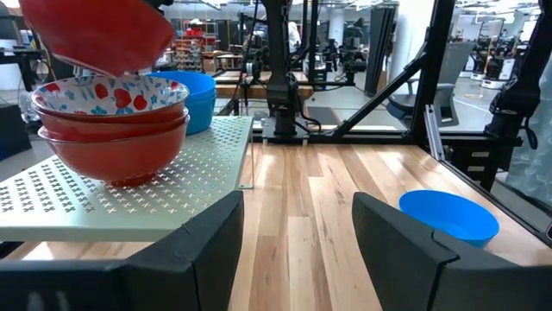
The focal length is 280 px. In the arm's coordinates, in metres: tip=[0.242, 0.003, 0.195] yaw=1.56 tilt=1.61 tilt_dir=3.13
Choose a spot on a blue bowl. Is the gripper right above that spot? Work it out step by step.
Blue bowl: pixel (448, 214)
Spot straight below the gripper: below the image
Offset right in the image ≈ 0.251 m
Offset up in the image ≈ 0.279 m
Image right, in the arm's axes = (cos(yaw), sin(yaw)) = (cos(1.56), sin(1.56)) = (0.011, 1.000)
Image up, in the arm's axes = (-sin(yaw), cos(yaw)) = (-1.000, 0.011)
Move = offset right · image right + offset up · image up = 0.251 · (0.011, 1.000) + 0.279 · (-1.000, 0.011) = (-0.276, 0.254) m
Goal = tip + move = (0.242, 0.003) + (-0.276, 0.254) = (-0.034, 0.257) m
Distance to move = √((-0.276)² + 0.254²) = 0.375 m
Lined up (within 0.02 m)? 0.375 ≥ 0.02, so no
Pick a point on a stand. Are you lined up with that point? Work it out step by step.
Stand: pixel (129, 199)
Spot straight below the gripper: below the image
Offset right in the image ≈ -0.135 m
Offset up in the image ≈ 0.115 m
Image right, in the arm's axes = (cos(yaw), sin(yaw)) = (cos(1.56), sin(1.56)) = (0.011, 1.000)
Image up, in the arm's axes = (-sin(yaw), cos(yaw)) = (-1.000, 0.011)
Move = offset right · image right + offset up · image up = -0.135 · (0.011, 1.000) + 0.115 · (-1.000, 0.011) = (-0.116, -0.134) m
Goal = tip + move = (0.242, 0.003) + (-0.116, -0.134) = (0.126, -0.131) m
Distance to move = √((-0.116)² + (-0.134)²) = 0.177 m
Lined up (within 0.02 m)? 0.177 ≥ 0.02, so no
